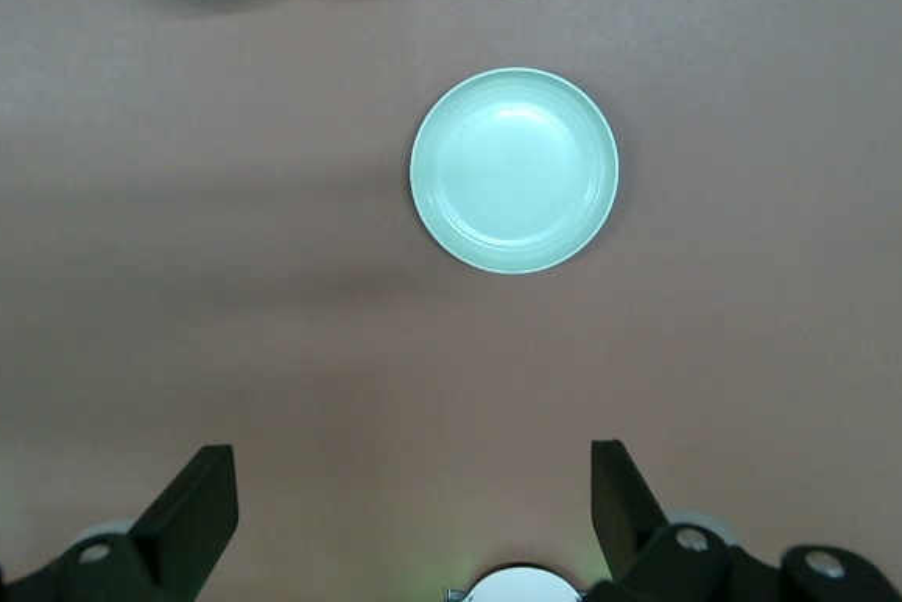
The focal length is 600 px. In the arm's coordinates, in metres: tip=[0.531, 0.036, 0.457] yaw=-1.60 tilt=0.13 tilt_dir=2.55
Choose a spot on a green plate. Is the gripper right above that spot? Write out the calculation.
Green plate: pixel (513, 170)
Spot straight below the gripper: (480, 175)
Offset right in the image ~ 0.032 m
Offset up in the image ~ 0.004 m
Image right, in the arm's axes = (cos(yaw), sin(yaw)) = (cos(-1.60), sin(-1.60)) = (-0.029, -1.000)
Image up, in the arm's axes = (-sin(yaw), cos(yaw)) = (1.000, -0.029)
Move = offset right * image right + offset up * image up = 0.032 * (-0.029, -1.000) + 0.004 * (1.000, -0.029) = (0.003, -0.032) m
New position = tip + move = (0.531, 0.036) + (0.003, -0.032) = (0.534, 0.004) m
Length of the move = sqrt(0.003**2 + (-0.032)**2) = 0.032 m
Lined up (within 0.02 m)? 0.032 >= 0.02, so no
